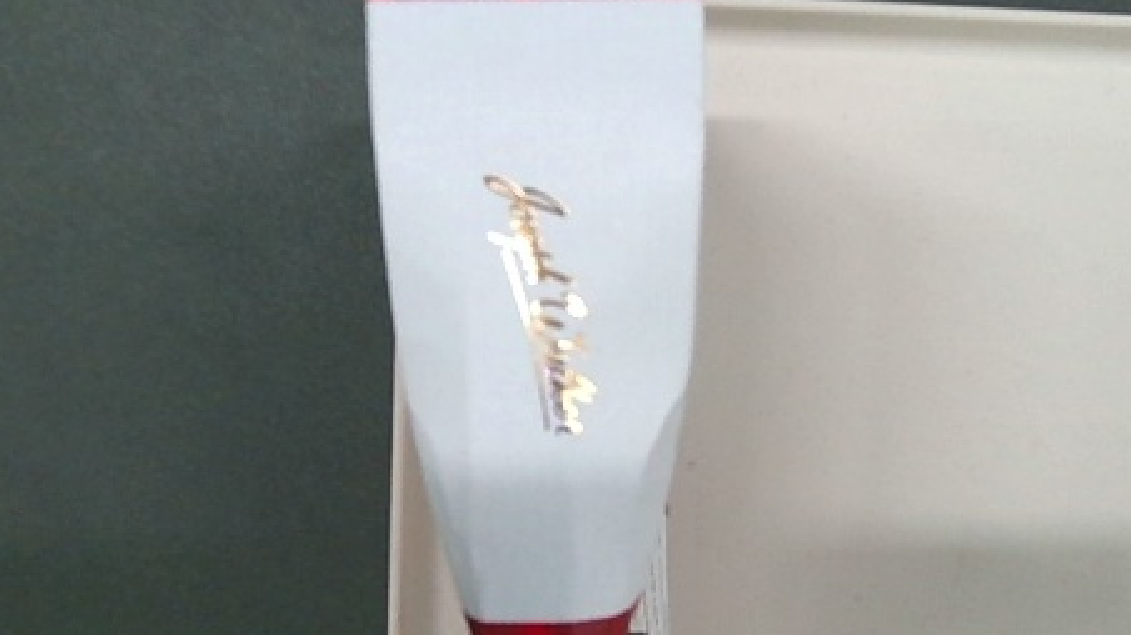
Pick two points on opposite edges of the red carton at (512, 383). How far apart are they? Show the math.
Real size ≈ 3.6 cm
Endpoints: (402, 387), (687, 379)
Size in the image = √((687 - 402)² + (387 - 379)²) = 285 px
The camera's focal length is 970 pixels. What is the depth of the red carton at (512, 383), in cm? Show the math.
Depth = focal length × real size / size in the image = 970 × 3.6 / 285 = 12.3 cm
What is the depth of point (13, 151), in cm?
24.9
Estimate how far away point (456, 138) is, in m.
0.119
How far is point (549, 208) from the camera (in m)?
0.120
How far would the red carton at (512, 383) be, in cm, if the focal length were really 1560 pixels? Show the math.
Depth = focal length × real size / size in the image = 1560 × 3.6 / 285 = 19.7 cm
